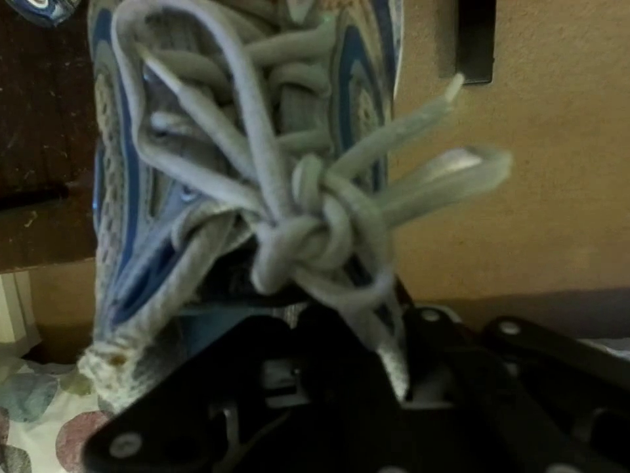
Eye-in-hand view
Q: Is pixel (510,233) nearer to the camera than pixel (458,39), or the other way round?
A: Pixel (458,39), it seems.
Q: Pixel (436,238) is further than pixel (469,81) by how much?
A: 7.6 inches more distance.
Q: depth check: pixel (14,87) vs pixel (580,60), which is farther
A: I think pixel (580,60).
Q: Estimate depth: pixel (598,167).
A: It's 45.0 inches away.
Q: How far is pixel (14,87) away from pixel (580,60)?
A: They're about 44.2 inches apart.
Q: Estimate how far pixel (436,238) lies from pixel (469,81) in the physical scene.
A: Around 14.8 inches, point to point.
